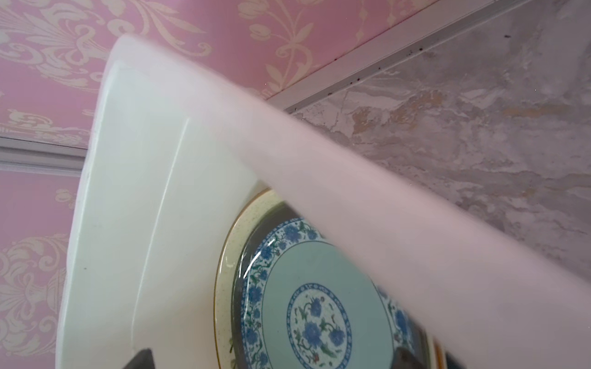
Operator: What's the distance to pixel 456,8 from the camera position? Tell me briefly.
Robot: Pixel 456,8 is at a depth of 0.221 meters.
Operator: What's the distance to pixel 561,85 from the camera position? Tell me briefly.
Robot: Pixel 561,85 is at a depth of 0.176 meters.
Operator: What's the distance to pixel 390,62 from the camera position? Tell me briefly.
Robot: Pixel 390,62 is at a depth of 0.252 meters.
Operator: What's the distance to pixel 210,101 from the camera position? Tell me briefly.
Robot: Pixel 210,101 is at a depth of 0.076 meters.
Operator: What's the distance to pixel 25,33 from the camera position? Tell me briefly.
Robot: Pixel 25,33 is at a depth of 0.233 meters.
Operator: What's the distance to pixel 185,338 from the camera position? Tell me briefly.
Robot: Pixel 185,338 is at a depth of 0.252 meters.
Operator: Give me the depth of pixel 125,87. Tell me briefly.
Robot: The distance from the camera to pixel 125,87 is 0.159 meters.
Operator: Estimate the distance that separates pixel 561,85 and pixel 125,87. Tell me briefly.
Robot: The 3D distance between pixel 561,85 and pixel 125,87 comes to 0.231 meters.
